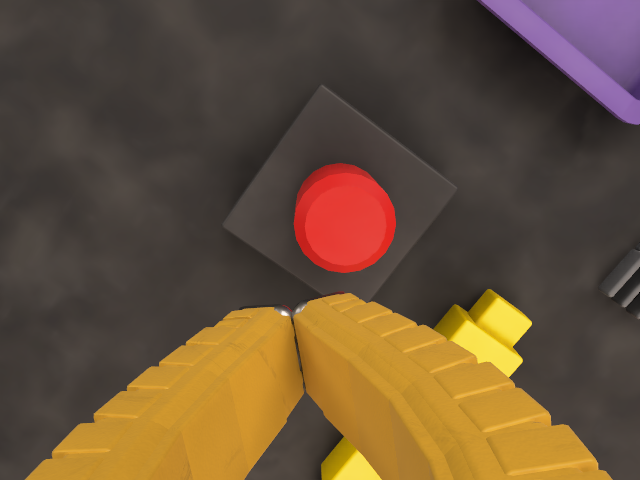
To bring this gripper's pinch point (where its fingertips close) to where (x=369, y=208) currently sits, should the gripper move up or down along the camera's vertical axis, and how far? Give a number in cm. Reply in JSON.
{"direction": "up", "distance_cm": 4.6}

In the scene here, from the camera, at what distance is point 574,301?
337 mm

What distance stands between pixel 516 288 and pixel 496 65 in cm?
13.2

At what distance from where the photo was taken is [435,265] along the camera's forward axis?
1.080ft

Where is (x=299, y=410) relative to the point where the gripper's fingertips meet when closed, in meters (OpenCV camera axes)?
(-0.007, 0.078, 0.185)

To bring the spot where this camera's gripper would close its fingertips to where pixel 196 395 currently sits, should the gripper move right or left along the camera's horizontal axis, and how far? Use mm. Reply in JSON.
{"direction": "left", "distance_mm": 20}

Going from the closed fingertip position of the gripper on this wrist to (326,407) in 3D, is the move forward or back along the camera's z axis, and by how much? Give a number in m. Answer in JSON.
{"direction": "back", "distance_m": 0.021}

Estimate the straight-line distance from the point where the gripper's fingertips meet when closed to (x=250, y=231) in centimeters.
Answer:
12.9

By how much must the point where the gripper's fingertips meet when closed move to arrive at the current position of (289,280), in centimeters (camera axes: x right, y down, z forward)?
(-1.2, -0.7, 16.4)

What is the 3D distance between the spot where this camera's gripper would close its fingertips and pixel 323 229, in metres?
0.083

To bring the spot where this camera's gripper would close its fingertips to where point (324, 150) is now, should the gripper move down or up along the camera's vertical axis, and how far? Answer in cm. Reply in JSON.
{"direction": "up", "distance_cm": 7.7}

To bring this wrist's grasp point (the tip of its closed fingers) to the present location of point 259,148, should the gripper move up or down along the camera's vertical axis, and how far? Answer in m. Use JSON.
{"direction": "up", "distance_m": 0.084}

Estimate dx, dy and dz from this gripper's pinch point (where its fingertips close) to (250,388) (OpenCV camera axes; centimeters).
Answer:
(-1.1, 0.4, -3.3)

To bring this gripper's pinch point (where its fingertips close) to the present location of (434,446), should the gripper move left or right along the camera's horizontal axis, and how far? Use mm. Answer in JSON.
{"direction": "right", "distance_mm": 25}

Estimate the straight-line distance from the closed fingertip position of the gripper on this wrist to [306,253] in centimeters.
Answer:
8.5

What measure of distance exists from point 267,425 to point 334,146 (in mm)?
168

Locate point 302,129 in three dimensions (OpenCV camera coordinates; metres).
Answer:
(-0.009, -0.055, 0.273)

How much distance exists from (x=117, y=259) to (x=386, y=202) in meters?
0.173

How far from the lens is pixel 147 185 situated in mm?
313

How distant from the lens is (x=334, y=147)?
27.6cm
